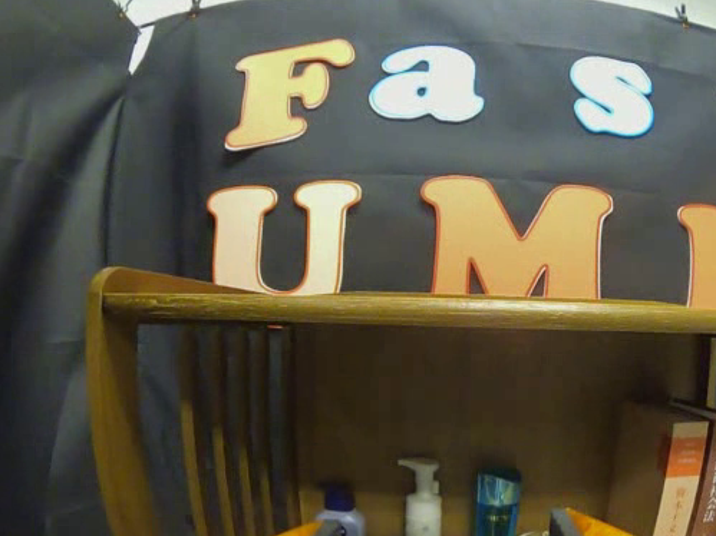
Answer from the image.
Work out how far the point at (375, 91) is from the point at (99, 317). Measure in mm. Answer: 840 mm
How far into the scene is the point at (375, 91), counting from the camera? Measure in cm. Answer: 93.2 cm
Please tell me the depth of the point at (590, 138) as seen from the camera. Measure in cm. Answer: 83.6 cm
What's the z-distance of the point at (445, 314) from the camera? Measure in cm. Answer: 21.0 cm
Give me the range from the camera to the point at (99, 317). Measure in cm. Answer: 25.2 cm
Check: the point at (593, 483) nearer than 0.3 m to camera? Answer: no
